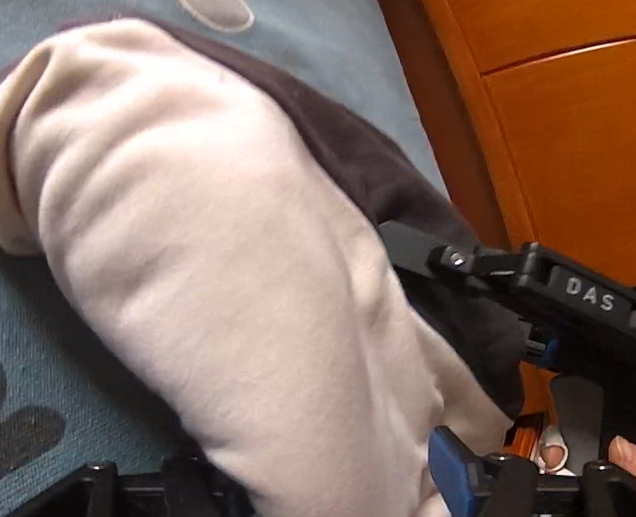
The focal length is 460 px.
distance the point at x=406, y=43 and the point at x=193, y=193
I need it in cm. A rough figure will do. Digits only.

46

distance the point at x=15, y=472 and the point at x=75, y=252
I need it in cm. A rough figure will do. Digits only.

6

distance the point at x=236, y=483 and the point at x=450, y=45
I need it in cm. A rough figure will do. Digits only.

46

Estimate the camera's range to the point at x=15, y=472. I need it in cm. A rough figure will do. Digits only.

9

